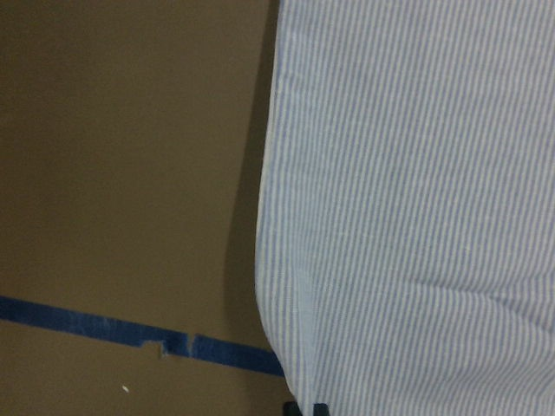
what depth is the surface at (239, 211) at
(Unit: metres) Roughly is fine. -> approx. 0.17 metres
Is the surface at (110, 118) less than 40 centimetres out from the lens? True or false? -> true
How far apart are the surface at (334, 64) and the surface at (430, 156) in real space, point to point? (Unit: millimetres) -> approx. 55 millimetres
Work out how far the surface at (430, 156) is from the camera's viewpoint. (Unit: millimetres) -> approx. 167 millimetres
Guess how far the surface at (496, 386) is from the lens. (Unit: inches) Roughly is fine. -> approx. 7 inches
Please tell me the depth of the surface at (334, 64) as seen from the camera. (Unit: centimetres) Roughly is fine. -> approx. 17 centimetres
